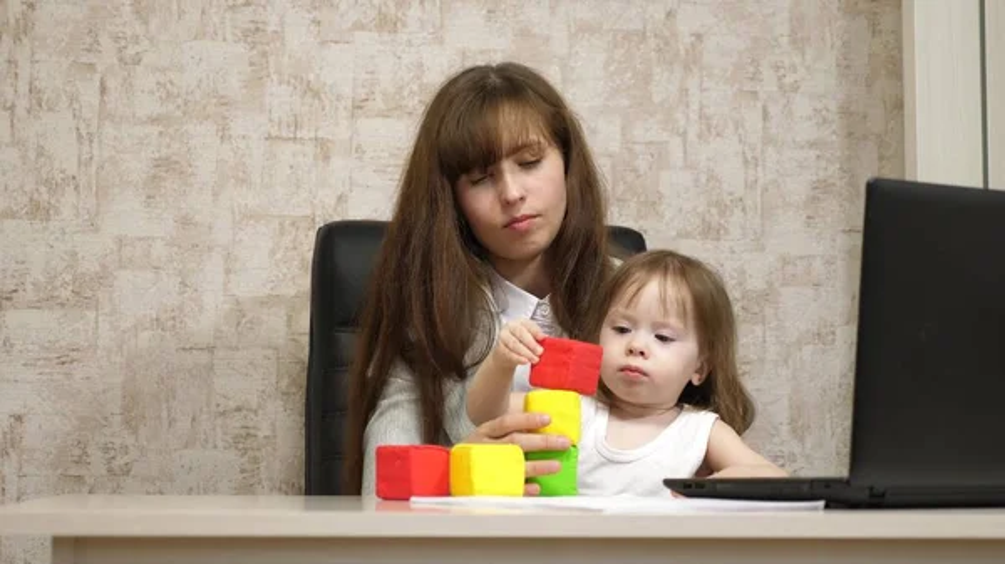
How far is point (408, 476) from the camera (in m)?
2.25
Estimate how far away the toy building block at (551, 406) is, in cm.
238.7
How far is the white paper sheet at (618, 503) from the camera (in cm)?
201.8
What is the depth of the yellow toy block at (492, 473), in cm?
224.9
